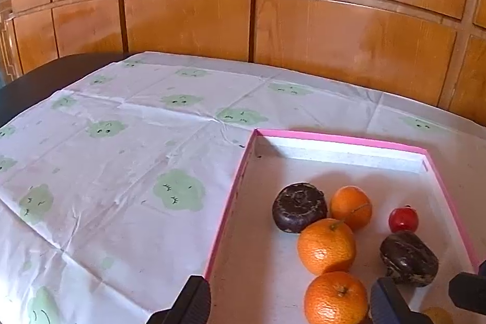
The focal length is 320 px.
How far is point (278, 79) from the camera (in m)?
0.511
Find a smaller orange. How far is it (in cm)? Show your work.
Location: (350, 206)
Opposite edges: (333, 194), (370, 218)
Size in the image = √((370 − 333)² + (218 − 194)²) = 44 px
Physical size ≈ 3.5 cm
Distance = focal length × physical size / size in the image = 320 × 3.5 / 44 = 25.5 cm
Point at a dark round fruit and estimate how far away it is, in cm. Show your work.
Location: (298, 206)
Opposite edges: (274, 220), (322, 192)
Size in the image = √((322 − 274)² + (220 − 192)²) = 56 px
Physical size ≈ 4.4 cm
Distance = focal length × physical size / size in the image = 320 × 4.4 / 56 = 25.1 cm
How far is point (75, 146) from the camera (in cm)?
33.9
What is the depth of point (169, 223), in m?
0.255
